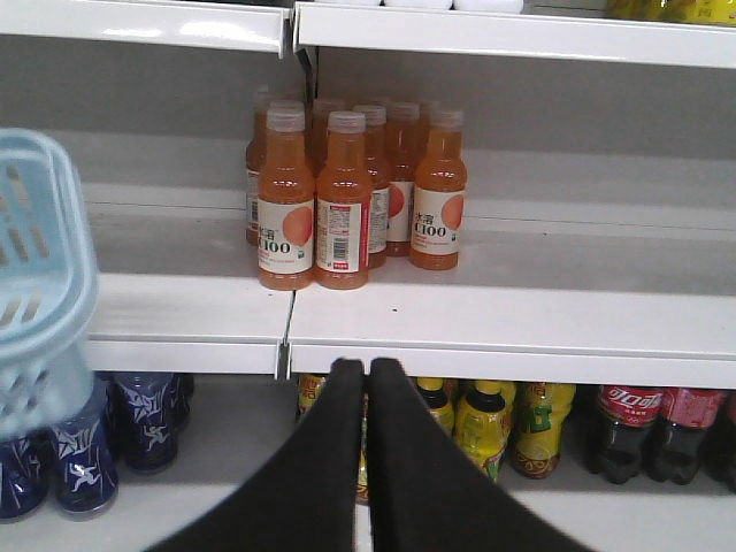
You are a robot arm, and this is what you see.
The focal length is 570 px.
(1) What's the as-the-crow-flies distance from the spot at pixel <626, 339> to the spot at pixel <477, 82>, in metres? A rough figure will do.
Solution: 0.40 m.
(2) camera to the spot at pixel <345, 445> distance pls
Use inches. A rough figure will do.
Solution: 3 in.
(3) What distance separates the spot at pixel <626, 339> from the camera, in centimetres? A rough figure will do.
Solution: 59 cm.
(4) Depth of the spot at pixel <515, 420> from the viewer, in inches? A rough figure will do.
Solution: 31 in.
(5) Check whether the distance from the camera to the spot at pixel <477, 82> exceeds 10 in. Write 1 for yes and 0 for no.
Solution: 1
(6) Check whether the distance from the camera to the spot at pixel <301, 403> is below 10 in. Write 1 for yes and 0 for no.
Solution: 0
